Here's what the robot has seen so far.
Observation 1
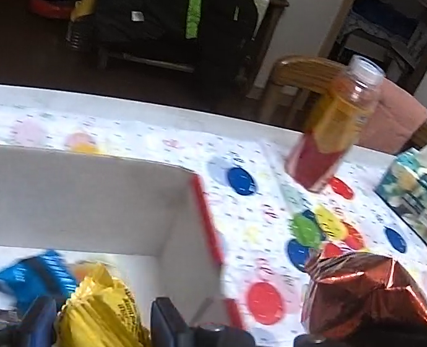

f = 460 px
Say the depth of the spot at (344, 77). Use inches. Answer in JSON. {"result_in": 21.7}
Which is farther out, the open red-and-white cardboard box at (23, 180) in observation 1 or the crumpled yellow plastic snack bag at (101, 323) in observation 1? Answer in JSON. {"result": "open red-and-white cardboard box"}
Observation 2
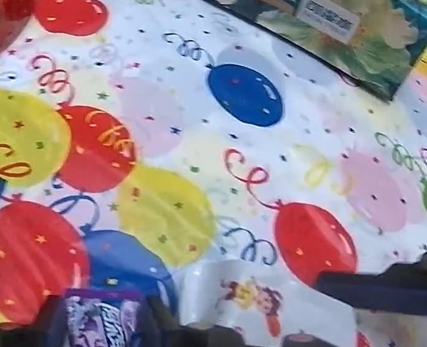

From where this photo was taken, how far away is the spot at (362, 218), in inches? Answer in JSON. {"result_in": 8.6}
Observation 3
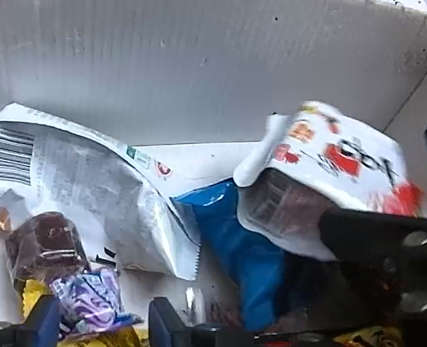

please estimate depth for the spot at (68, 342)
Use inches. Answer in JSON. {"result_in": 6.3}
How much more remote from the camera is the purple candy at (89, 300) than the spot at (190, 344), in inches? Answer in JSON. {"result_in": 2.6}
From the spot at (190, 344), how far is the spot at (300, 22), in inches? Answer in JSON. {"result_in": 6.4}
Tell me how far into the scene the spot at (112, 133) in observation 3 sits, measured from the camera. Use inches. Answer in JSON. {"result_in": 9.6}
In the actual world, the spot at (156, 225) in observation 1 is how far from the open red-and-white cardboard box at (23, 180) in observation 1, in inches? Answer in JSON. {"result_in": 4.9}
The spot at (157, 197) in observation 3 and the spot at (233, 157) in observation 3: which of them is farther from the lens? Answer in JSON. {"result": "spot at (233, 157) in observation 3"}
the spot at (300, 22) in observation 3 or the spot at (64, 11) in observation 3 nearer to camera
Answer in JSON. {"result": "spot at (64, 11) in observation 3"}
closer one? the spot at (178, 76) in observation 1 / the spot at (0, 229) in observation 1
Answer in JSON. {"result": "spot at (0, 229) in observation 1"}
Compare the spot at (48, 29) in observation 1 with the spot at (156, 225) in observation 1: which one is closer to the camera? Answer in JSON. {"result": "spot at (156, 225) in observation 1"}
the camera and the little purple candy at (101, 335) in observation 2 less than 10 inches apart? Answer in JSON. {"result": true}
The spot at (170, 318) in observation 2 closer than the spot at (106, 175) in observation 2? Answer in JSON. {"result": true}
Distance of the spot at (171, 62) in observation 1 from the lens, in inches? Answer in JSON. {"result_in": 82.3}
